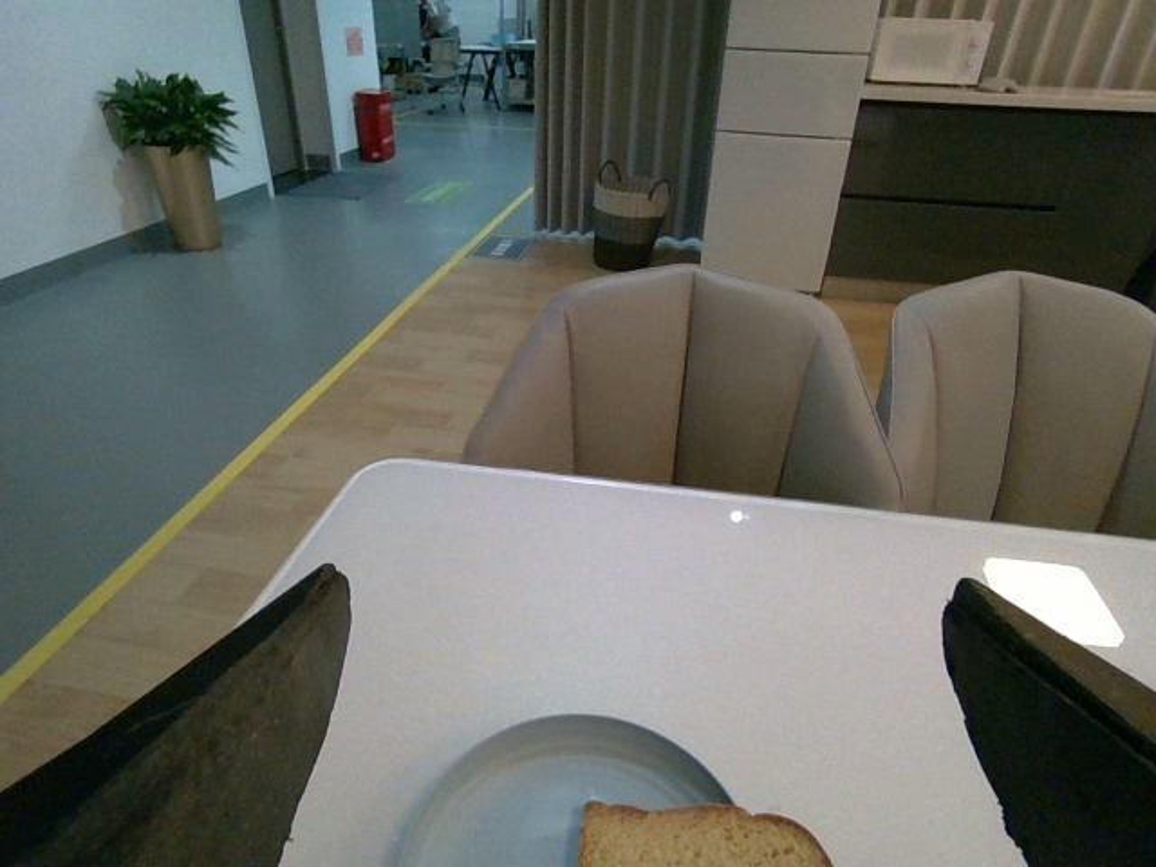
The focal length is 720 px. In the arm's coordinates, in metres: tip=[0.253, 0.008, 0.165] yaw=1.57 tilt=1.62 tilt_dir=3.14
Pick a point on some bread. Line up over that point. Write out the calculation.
Bread: at (716, 835)
Spot straight below the gripper: below the picture
Error right in the picture ~ 0.080 m
Error up in the picture ~ 0.180 m
Picture right, in the arm's axes = (cos(yaw), sin(yaw)) = (cos(1.57), sin(1.57)) = (0.001, 1.000)
Picture up, in the arm's axes = (-sin(yaw), cos(yaw)) = (-1.000, 0.001)
Move = error right * picture right + error up * picture up = 0.080 * (0.001, 1.000) + 0.180 * (-1.000, 0.001) = (-0.180, 0.080) m
New position = tip + move = (0.253, 0.008) + (-0.180, 0.080) = (0.073, 0.088) m
Length of the move = sqrt((-0.180)**2 + 0.080**2) = 0.197 m
Lined up before moving (within 0.02 m)? 0.197 >= 0.02, so no
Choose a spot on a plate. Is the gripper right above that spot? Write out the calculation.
Plate: at (503, 808)
Spot straight below the gripper: below the picture
Error right in the picture ~ -0.045 m
Error up in the picture ~ 0.212 m
Picture right, in the arm's axes = (cos(yaw), sin(yaw)) = (cos(1.57), sin(1.57)) = (0.001, 1.000)
Picture up, in the arm's axes = (-sin(yaw), cos(yaw)) = (-1.000, 0.001)
Move = error right * picture right + error up * picture up = -0.045 * (0.001, 1.000) + 0.212 * (-1.000, 0.001) = (-0.212, -0.045) m
New position = tip + move = (0.253, 0.008) + (-0.212, -0.045) = (0.041, -0.037) m
Length of the move = sqrt((-0.212)**2 + (-0.045)**2) = 0.217 m
Lined up (within 0.02 m)? 0.217 >= 0.02, so no
